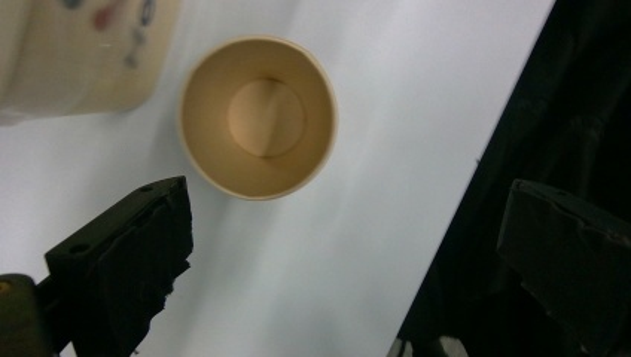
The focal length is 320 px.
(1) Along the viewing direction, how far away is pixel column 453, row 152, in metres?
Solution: About 0.244 m.
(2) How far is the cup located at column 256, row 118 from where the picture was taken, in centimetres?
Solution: About 22.4 cm.
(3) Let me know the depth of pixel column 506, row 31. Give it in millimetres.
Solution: About 230 mm.
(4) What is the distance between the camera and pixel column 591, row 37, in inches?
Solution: About 8.8 in.
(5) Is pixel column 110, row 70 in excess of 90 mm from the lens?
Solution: Yes.
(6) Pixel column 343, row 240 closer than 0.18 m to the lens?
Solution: No.
